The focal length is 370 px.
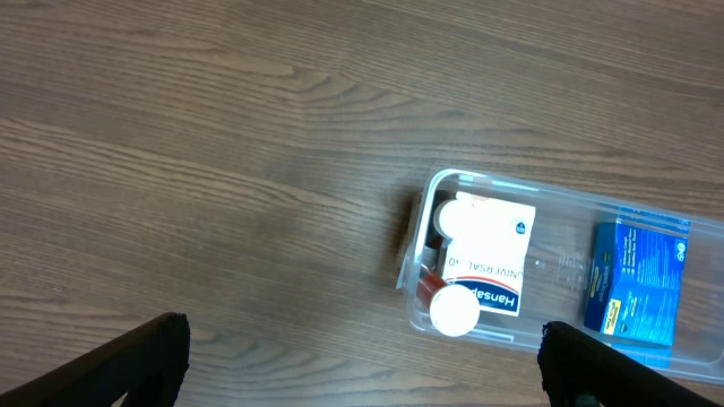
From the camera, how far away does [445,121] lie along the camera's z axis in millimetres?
394

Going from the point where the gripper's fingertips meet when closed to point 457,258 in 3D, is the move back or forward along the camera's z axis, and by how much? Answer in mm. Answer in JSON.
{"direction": "forward", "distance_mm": 250}

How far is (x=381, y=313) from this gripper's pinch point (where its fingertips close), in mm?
297

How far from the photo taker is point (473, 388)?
0.385 m

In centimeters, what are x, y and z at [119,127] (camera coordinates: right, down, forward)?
(-24.7, -7.8, 36.8)

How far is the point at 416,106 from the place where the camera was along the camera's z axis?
15.46 inches

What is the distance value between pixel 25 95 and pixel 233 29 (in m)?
0.215

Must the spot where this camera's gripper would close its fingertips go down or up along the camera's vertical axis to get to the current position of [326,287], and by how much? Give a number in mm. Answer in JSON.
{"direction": "down", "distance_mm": 52}

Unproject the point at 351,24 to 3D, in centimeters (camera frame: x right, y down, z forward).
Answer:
(-1.3, -19.3, 39.1)

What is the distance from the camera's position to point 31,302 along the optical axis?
1.164 ft

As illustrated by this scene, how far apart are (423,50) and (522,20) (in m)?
0.118

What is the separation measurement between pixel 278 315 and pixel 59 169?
26.3cm

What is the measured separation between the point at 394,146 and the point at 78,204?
323 millimetres

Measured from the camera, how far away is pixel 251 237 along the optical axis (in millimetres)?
374

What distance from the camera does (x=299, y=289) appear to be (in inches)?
14.77

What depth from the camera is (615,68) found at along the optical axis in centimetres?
41.2

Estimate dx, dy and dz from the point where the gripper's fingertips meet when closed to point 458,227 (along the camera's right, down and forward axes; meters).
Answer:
(0.071, -0.016, 0.177)

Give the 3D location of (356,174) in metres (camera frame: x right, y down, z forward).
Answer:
(-0.007, -0.031, 0.385)

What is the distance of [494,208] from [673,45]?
30.7 centimetres

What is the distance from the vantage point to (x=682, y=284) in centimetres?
40.8

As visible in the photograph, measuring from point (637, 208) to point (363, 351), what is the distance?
28.2 centimetres

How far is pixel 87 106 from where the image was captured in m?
0.367
